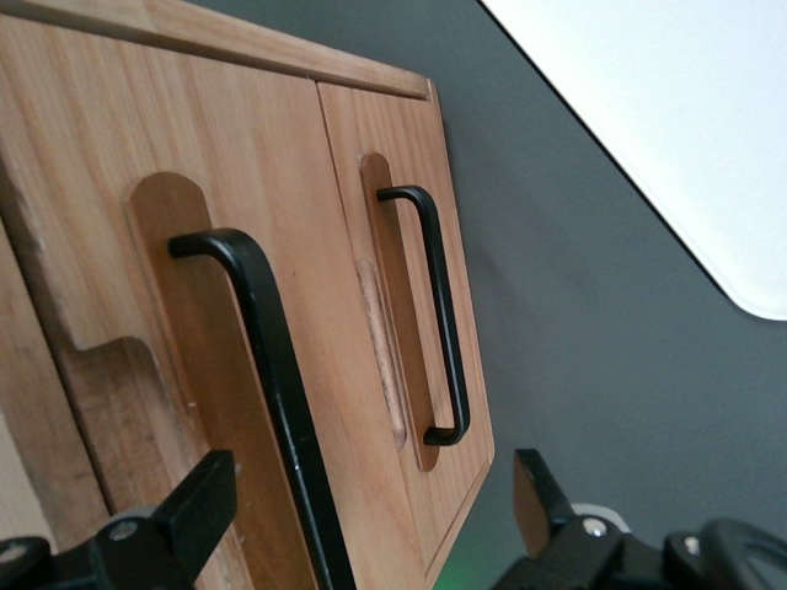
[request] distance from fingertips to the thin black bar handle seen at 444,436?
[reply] 17.2 cm
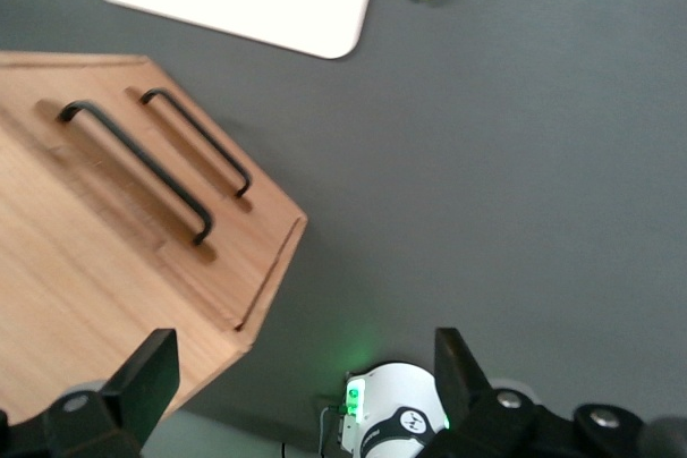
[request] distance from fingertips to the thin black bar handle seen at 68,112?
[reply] 34.4 cm
